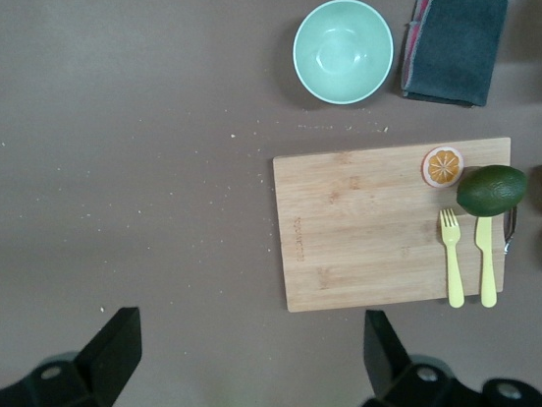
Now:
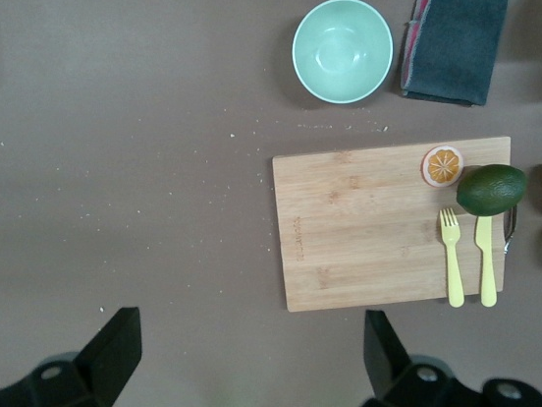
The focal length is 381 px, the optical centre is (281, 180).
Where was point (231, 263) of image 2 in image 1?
[231, 264]
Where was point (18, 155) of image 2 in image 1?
[19, 156]
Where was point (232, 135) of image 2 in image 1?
[232, 135]
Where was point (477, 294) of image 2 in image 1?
[477, 294]
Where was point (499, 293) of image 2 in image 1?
[499, 294]
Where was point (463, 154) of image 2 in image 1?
[464, 155]
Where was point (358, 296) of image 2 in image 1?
[358, 296]
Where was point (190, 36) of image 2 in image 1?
[191, 37]
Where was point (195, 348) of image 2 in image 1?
[196, 348]
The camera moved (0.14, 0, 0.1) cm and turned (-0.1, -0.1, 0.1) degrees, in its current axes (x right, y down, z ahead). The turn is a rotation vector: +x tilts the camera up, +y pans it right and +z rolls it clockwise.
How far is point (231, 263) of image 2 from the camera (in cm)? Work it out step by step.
Same point in image 1: (231, 264)
Lens distortion: small
With the camera's turn undone = (231, 264) rotated by (0.1, 0.1, -0.1) degrees = (232, 263)
Parallax in x = 232 − 231 = 1 px, too small to triangulate
Estimated depth ≈ 57.1 cm
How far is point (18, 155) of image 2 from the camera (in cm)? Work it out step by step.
Same point in image 1: (19, 156)
Lens distortion: small
With the camera's turn undone = (19, 156) rotated by (0.1, 0.1, -0.1) degrees = (20, 156)
Parallax in x = 20 − 18 = 2 px, too small to triangulate
Estimated depth ≈ 53.1 cm
